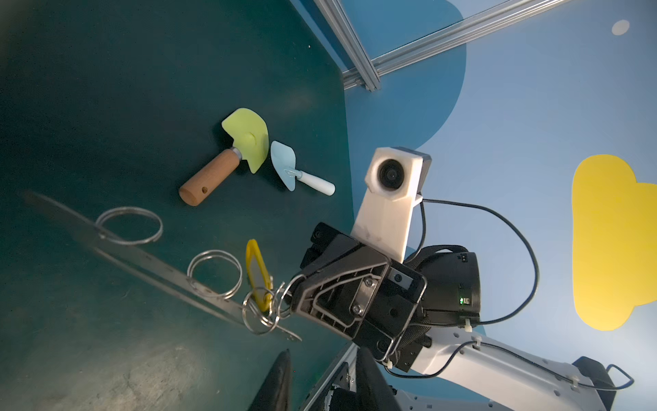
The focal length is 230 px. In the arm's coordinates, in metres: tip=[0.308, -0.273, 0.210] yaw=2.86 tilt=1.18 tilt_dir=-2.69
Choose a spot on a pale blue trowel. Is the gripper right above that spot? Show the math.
Pale blue trowel: pixel (284, 159)
Spot straight below the gripper: (107, 322)
Gap right in the image ≈ 0.193 m
Gap up in the image ≈ 0.212 m
Image right, in the arm's axes = (cos(yaw), sin(yaw)) = (cos(2.86), sin(2.86)) = (-0.961, 0.278)
Image up, in the arm's axes = (-sin(yaw), cos(yaw)) = (-0.278, -0.961)
Move = gap right * image right + gap up * image up = 0.193 * (-0.961, 0.278) + 0.212 * (-0.278, -0.961) = (-0.244, -0.150) m
Goal = tip + move = (0.308, -0.273) + (-0.244, -0.150) = (0.064, -0.423) m
Length of the move = sqrt((-0.244)^2 + (-0.150)^2) = 0.286 m
Lined up (within 0.02 m)? 0.286 >= 0.02, so no
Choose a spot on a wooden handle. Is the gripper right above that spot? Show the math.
Wooden handle: pixel (199, 186)
Spot straight below the gripper: (107, 322)
Gap right in the image ≈ 0.049 m
Gap up in the image ≈ 0.118 m
Image right, in the arm's axes = (cos(yaw), sin(yaw)) = (cos(2.86), sin(2.86)) = (-0.961, 0.278)
Image up, in the arm's axes = (-sin(yaw), cos(yaw)) = (-0.278, -0.961)
Move = gap right * image right + gap up * image up = 0.049 * (-0.961, 0.278) + 0.118 * (-0.278, -0.961) = (-0.080, -0.100) m
Goal = tip + move = (0.308, -0.273) + (-0.080, -0.100) = (0.228, -0.373) m
Length of the move = sqrt((-0.080)^2 + (-0.100)^2) = 0.128 m
Lined up (within 0.02 m)? 0.128 >= 0.02, so no
